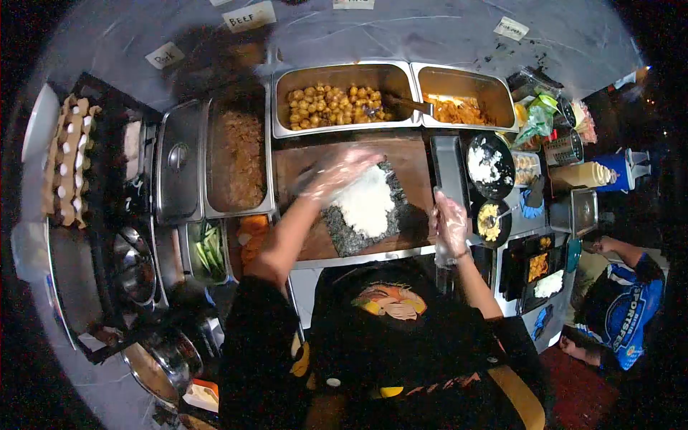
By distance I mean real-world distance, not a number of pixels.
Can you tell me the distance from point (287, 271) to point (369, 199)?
268 millimetres

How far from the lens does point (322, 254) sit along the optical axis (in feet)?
1.705

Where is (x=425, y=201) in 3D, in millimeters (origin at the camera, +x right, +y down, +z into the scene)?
(217, -12, 529)

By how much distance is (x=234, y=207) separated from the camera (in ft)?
1.744

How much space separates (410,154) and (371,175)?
0.118m

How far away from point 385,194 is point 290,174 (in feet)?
0.790

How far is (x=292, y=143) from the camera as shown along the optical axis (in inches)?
21.07

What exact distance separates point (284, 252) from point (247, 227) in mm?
236

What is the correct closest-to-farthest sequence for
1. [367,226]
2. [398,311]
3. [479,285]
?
[398,311], [479,285], [367,226]

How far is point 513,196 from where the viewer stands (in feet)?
1.878

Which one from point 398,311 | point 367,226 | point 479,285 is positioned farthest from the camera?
point 367,226

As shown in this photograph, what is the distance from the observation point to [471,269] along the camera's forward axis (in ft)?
1.185

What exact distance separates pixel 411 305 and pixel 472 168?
1.496 ft

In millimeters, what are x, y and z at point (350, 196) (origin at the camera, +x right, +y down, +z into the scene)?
(24, -23, 523)

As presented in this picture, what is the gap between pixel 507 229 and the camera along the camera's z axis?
0.545m

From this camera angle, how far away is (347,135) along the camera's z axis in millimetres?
553

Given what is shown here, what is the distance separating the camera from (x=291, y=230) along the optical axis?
35.9cm

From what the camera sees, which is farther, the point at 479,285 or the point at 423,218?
the point at 423,218

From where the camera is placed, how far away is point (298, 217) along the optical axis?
366 millimetres

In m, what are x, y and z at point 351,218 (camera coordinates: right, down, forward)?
(0.026, 0.029, 0.519)

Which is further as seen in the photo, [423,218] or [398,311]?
[423,218]

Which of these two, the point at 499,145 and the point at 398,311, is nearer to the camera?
the point at 398,311

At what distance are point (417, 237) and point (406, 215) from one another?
0.063m
